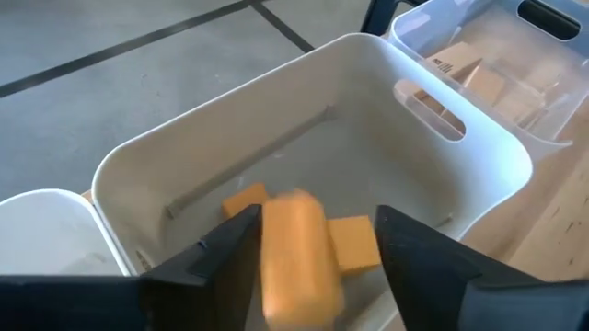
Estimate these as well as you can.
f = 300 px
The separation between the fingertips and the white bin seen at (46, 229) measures five inches.
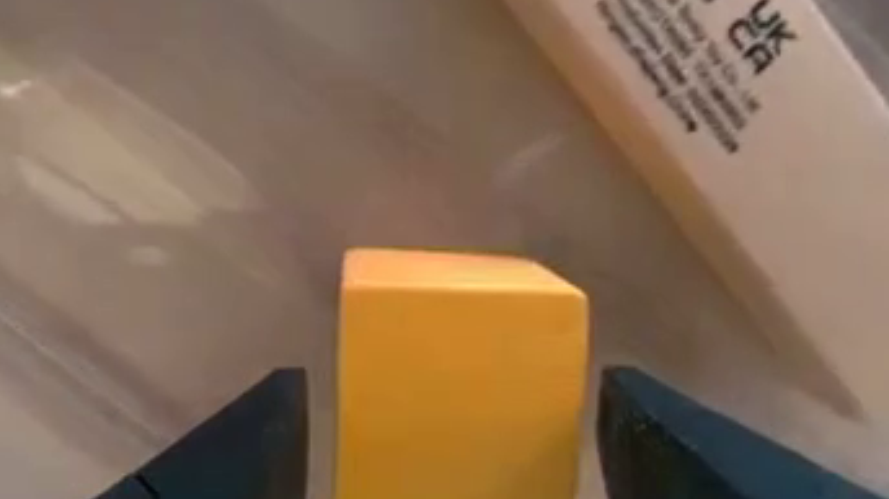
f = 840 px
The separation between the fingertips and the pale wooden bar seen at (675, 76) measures two inches.
